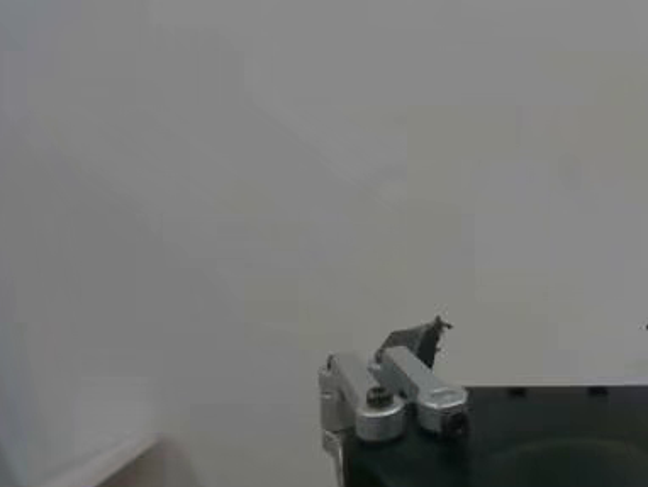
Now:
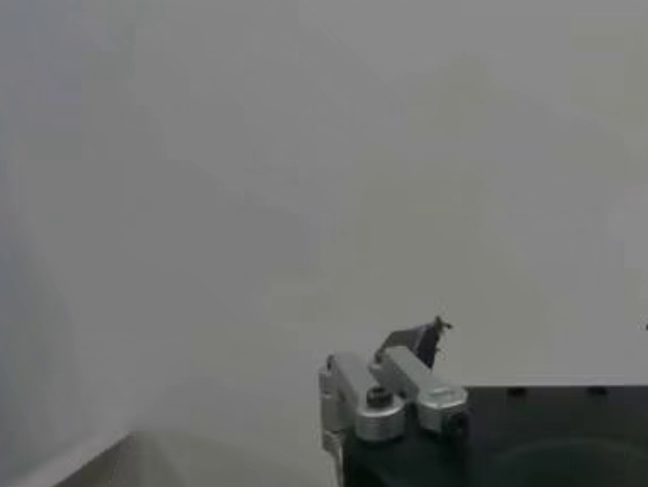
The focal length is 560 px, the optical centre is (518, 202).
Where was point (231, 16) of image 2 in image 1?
[258, 35]
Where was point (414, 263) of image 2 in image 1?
[432, 277]
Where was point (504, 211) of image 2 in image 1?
[521, 227]
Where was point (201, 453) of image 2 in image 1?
[221, 460]
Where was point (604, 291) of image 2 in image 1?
[618, 306]
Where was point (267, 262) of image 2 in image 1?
[289, 274]
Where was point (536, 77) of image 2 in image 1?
[554, 97]
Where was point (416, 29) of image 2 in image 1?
[437, 50]
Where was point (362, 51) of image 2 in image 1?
[384, 71]
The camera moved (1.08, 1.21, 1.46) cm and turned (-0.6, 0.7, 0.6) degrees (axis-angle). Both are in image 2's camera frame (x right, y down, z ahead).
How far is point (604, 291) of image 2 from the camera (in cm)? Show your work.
Match in image 1: (618, 306)
Lens distortion: small
With the camera's turn undone = (618, 306) rotated by (0.6, -0.7, -0.6) degrees = (612, 299)
Parallax in x = 612 - 604 = 8 px, too small to triangulate
Depth ~ 64.3 cm
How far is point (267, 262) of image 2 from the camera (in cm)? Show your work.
Match in image 1: (289, 274)
Lens distortion: small
With the camera's turn undone = (289, 274) rotated by (0.6, -0.7, -0.6) degrees = (282, 271)
Parallax in x = 282 - 267 = 15 px
Pixels from centre = 282 - 518 = -236 px
Depth = (focal length * move right - pixels from centre * move ahead) / parallax = (560 * 1.08 - (-236) * 1.46) / 15 = (604.8 - (-344.56)) / 15 = 949.36 / 15 = 63.3 cm
